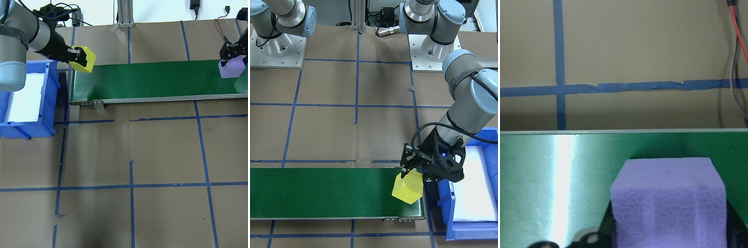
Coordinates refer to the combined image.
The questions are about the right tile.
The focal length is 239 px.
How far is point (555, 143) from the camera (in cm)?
18.6
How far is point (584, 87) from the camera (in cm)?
25.7
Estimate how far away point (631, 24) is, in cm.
24.7
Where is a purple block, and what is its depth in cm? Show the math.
Location: (668, 204)
Edge pixels: (611, 202), (726, 202)
Apparent size = 726 - 611 = 115 px
True size: about 6.2 cm
Distance from the camera = focal length * true size / apparent size = 239 * 6.2 / 115 = 12.9 cm
